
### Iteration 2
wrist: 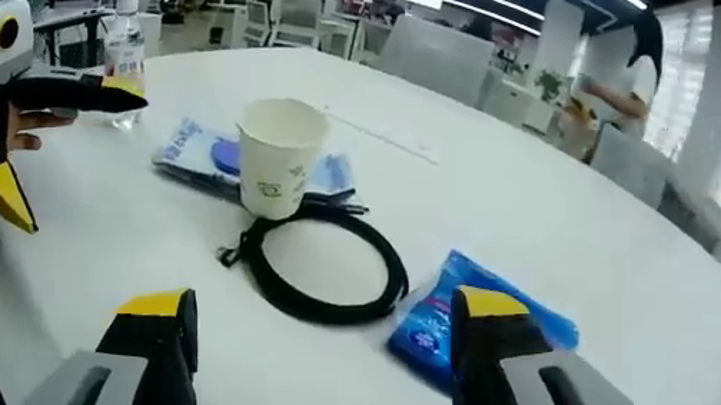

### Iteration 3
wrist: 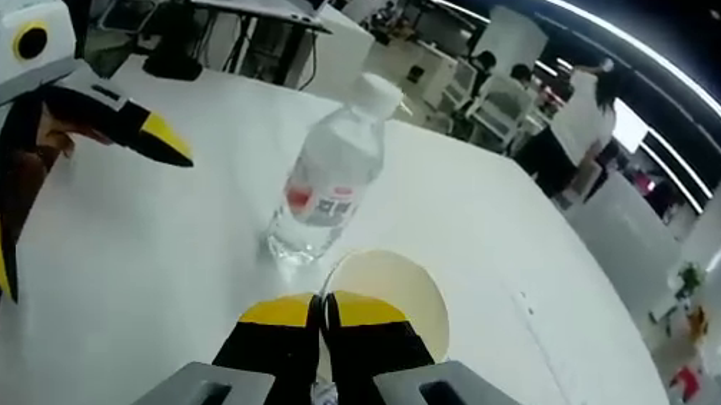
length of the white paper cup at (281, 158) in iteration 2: 100mm
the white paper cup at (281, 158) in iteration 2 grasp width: 56mm
